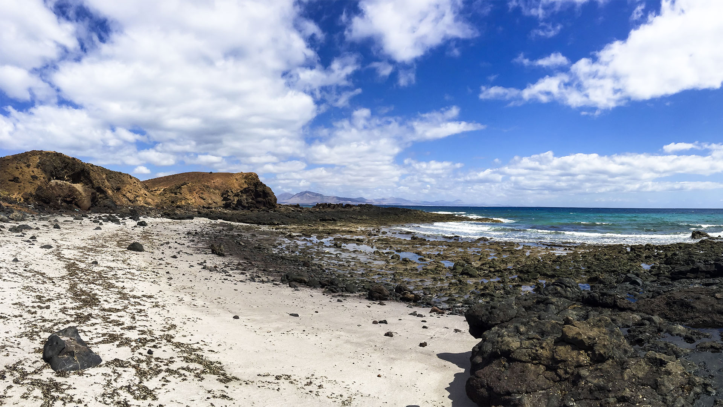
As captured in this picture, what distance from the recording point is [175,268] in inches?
499

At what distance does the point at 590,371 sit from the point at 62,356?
703cm

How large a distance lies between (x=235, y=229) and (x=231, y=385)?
89.0 ft

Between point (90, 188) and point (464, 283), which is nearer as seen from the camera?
point (464, 283)

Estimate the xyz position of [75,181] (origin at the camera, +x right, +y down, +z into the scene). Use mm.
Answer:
(-26061, -2042, 32000)

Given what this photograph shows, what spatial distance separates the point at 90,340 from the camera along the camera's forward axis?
554cm

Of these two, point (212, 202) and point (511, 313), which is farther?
point (212, 202)

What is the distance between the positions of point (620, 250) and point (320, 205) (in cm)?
5498

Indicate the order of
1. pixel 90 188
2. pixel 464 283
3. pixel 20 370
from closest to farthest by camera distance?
pixel 20 370, pixel 464 283, pixel 90 188

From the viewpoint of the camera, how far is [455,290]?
12.7 m

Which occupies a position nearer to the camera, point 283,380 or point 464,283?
point 283,380

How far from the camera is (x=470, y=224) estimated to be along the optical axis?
53344mm

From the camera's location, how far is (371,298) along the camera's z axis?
37.2 feet

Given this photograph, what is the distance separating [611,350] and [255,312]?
7.43 metres

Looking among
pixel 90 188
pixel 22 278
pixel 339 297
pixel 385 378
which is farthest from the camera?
pixel 90 188

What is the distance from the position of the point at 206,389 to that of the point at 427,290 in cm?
899

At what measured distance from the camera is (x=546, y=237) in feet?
107

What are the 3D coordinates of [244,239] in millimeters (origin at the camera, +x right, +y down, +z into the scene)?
(-8084, 2468, 24359)

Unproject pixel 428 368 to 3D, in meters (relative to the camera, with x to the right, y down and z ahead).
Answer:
(1.21, 2.97, 6.31)

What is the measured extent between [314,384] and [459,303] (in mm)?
6720

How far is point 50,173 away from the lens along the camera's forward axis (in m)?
31.8

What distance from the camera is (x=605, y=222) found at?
56.5m

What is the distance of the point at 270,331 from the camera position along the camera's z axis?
762cm
